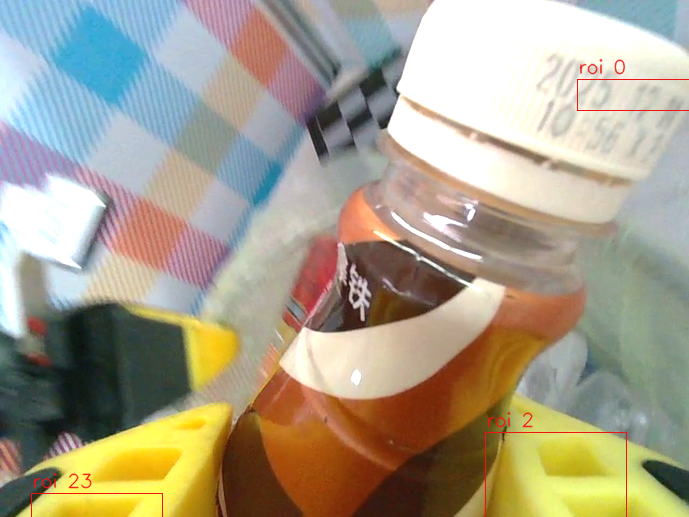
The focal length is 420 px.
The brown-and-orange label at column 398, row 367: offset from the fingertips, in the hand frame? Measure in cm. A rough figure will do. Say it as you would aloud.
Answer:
Right one centimetre; up three centimetres; back two centimetres.
